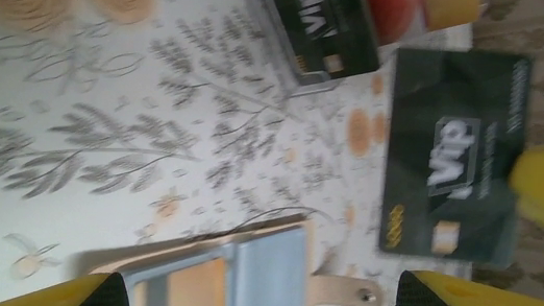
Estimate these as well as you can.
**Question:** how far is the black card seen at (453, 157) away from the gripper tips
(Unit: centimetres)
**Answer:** ~10.6cm.

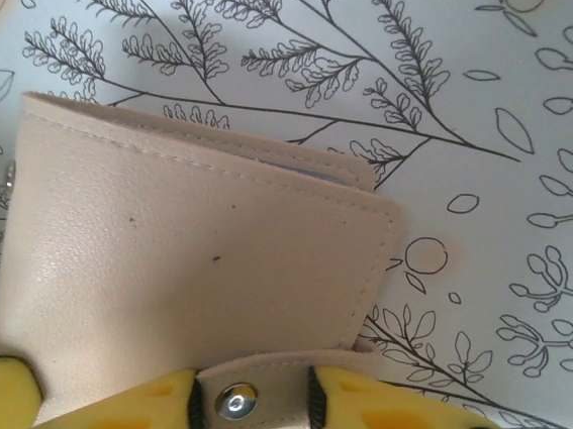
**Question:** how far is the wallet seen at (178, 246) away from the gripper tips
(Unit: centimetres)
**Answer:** ~3.9cm.

